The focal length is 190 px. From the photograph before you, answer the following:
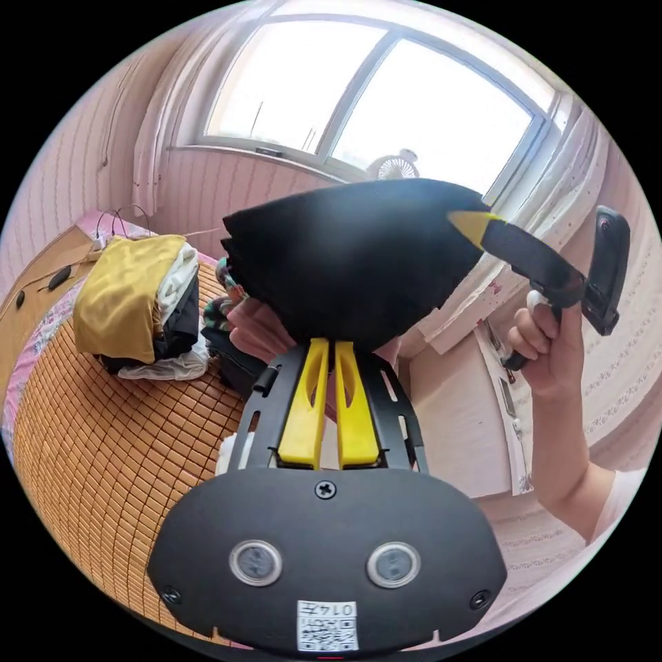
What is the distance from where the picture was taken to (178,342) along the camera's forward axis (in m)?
0.41
